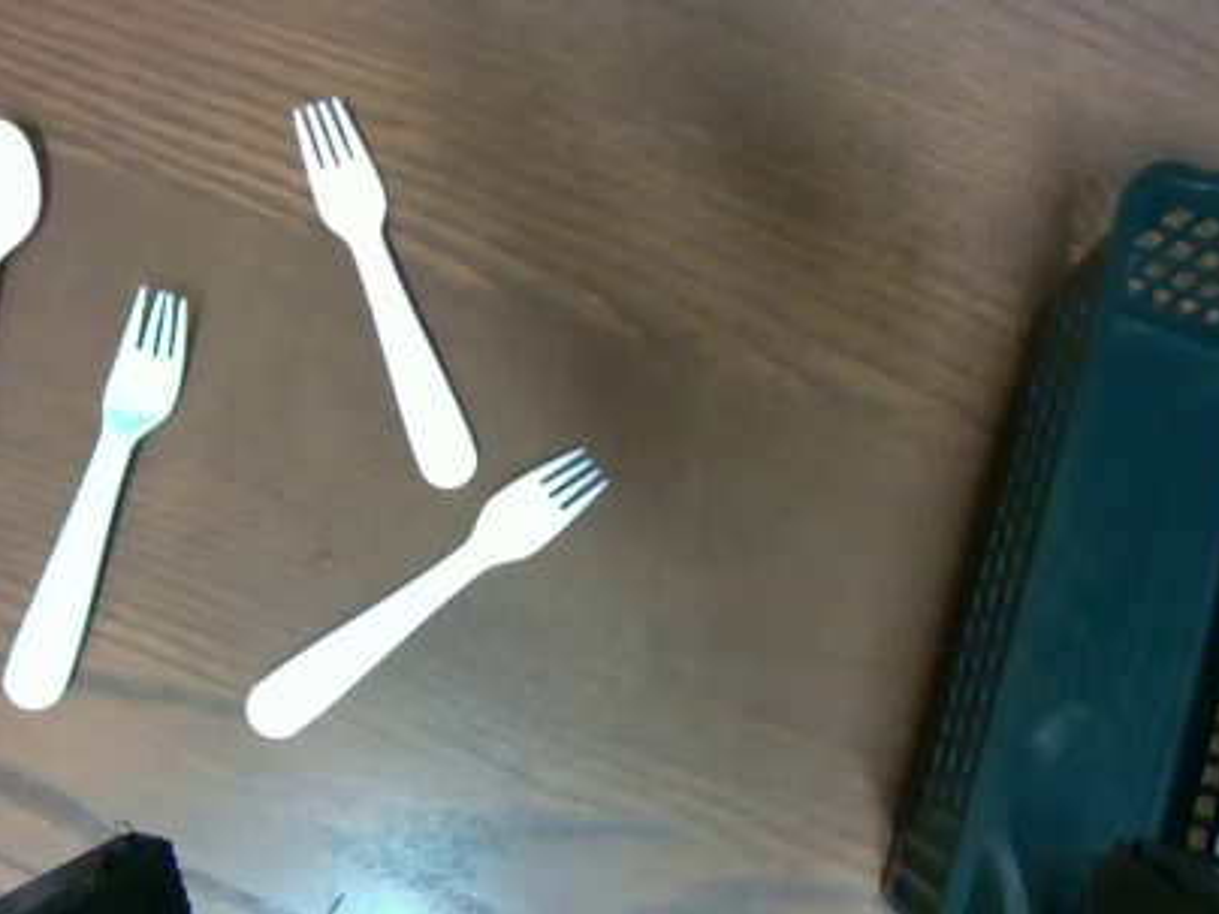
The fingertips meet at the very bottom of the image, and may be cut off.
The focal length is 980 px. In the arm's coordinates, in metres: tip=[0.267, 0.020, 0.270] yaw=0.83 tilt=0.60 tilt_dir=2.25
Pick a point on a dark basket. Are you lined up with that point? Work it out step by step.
Dark basket: pixel (1196, 604)
Going straight down, the gripper lands at: (549, 736)
Gap right in the image ~ 0.264 m
Gap up in the image ~ 0.054 m
Image right, in the arm's axes = (cos(yaw), sin(yaw)) = (cos(0.83), sin(0.83)) = (0.675, 0.738)
Image up, in the arm's axes = (-sin(yaw), cos(yaw)) = (-0.738, 0.675)
Move = gap right * image right + gap up * image up = 0.264 * (0.675, 0.738) + 0.054 * (-0.738, 0.675) = (0.138, 0.231) m
New position = tip + move = (0.267, 0.020) + (0.138, 0.231) = (0.405, 0.251) m
Distance to move = sqrt(0.138**2 + 0.231**2) = 0.269 m
Lined up (within 0.02 m)? 0.269 >= 0.02, so no
